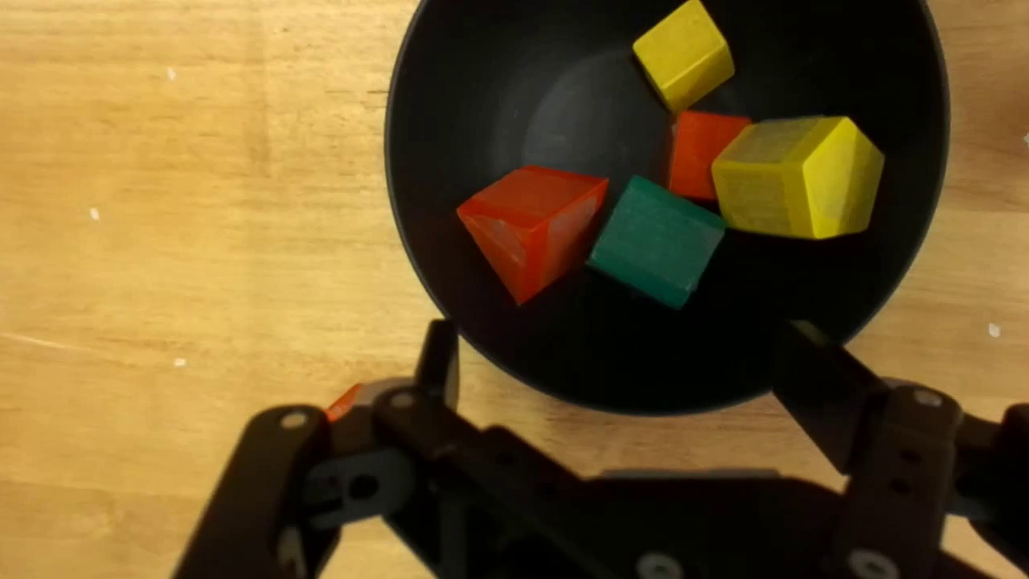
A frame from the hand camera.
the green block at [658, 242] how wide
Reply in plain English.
Side to side, the width of the green block at [658, 242] is about 40 millimeters.

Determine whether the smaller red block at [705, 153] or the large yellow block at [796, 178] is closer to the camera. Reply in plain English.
Weighing the smaller red block at [705, 153] against the large yellow block at [796, 178] for camera distance, the nearer is the large yellow block.

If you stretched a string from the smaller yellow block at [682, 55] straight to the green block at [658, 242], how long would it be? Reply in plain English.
The segment joining the smaller yellow block at [682, 55] and the green block at [658, 242] has a length of 69 millimeters.

